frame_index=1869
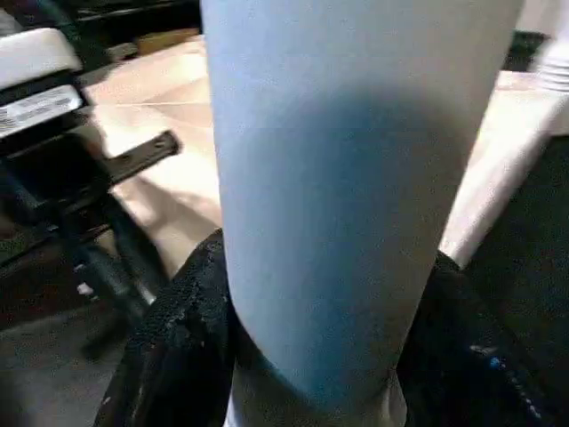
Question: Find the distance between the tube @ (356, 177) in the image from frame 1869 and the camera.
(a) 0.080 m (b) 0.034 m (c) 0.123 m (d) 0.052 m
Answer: (d) 0.052 m

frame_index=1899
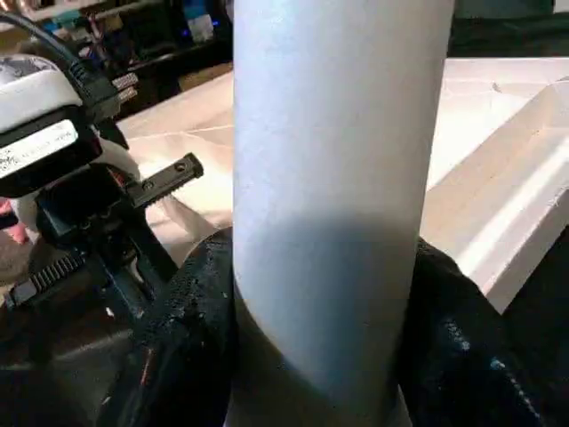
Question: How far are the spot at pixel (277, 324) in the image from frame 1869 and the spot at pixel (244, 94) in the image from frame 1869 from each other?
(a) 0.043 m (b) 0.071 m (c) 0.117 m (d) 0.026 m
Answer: (a) 0.043 m

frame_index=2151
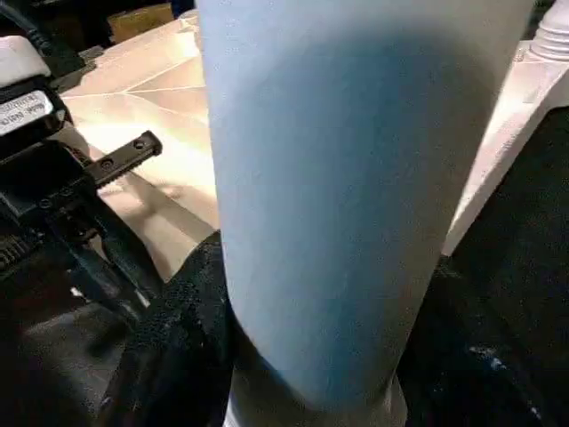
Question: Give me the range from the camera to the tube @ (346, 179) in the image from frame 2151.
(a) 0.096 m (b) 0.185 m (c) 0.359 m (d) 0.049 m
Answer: (d) 0.049 m

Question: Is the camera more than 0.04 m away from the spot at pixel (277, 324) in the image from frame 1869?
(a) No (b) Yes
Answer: (b) Yes

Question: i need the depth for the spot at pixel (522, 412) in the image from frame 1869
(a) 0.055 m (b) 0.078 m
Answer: (a) 0.055 m

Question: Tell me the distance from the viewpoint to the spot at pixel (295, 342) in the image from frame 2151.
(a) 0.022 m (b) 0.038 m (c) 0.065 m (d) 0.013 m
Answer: (c) 0.065 m

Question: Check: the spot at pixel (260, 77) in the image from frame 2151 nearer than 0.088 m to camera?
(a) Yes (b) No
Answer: (a) Yes

